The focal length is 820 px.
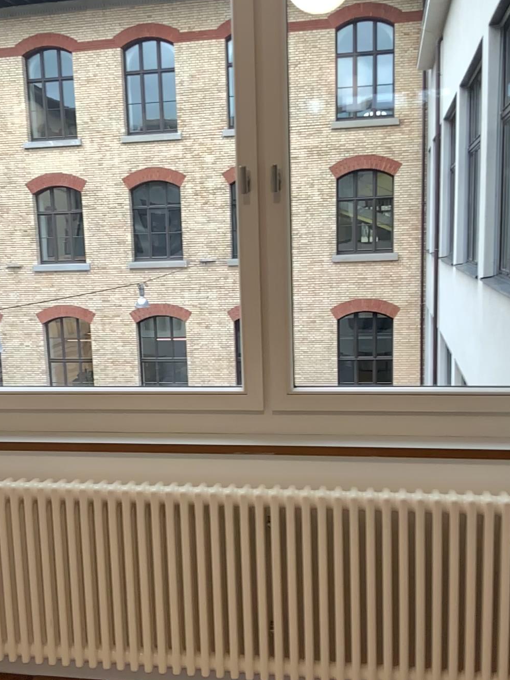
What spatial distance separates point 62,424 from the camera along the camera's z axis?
8.62 ft

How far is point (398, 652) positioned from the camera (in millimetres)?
2400

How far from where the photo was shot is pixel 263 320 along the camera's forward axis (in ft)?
8.24

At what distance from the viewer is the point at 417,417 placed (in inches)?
97.8

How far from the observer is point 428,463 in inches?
96.4

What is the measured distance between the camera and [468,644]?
2355 millimetres

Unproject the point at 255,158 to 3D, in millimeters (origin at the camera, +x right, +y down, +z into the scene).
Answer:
(1, -529, 2418)

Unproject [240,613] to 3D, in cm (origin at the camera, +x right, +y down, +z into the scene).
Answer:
(-5, 84, 247)

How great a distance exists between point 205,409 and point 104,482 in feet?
1.27

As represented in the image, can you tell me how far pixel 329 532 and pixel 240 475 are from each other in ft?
1.05

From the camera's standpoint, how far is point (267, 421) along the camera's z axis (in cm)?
255

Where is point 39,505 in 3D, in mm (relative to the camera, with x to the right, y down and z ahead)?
(-670, 516, 2503)

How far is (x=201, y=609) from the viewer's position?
8.16 feet

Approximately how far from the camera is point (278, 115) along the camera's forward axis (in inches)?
96.4
